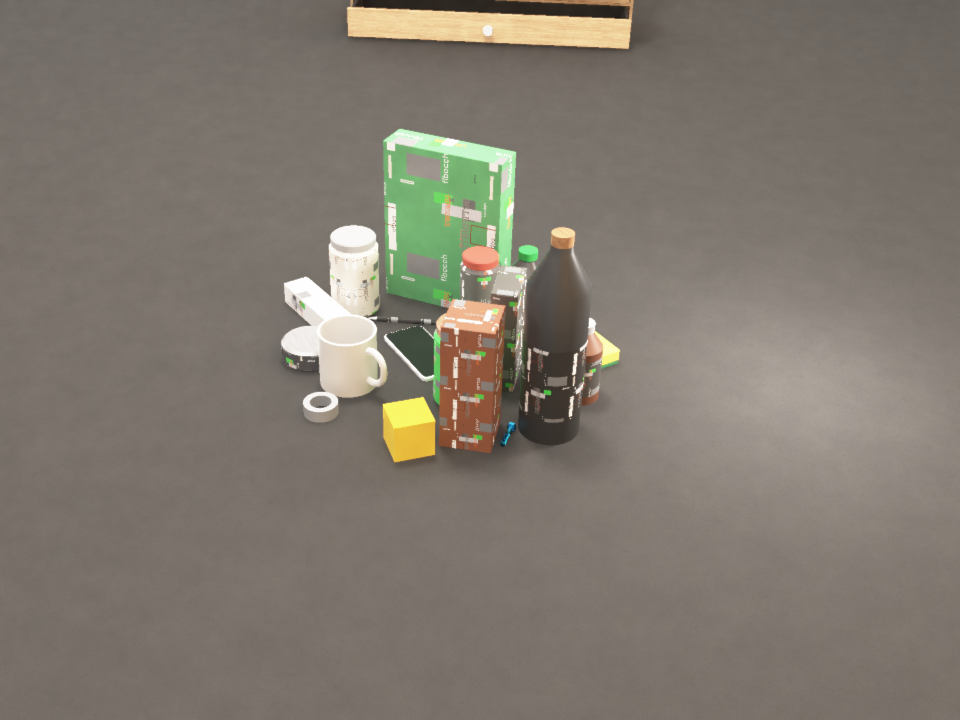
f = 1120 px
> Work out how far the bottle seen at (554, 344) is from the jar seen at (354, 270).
approx. 0.44 metres
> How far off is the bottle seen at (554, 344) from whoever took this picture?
approx. 1.48 metres
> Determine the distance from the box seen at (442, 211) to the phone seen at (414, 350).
approx. 0.23 metres
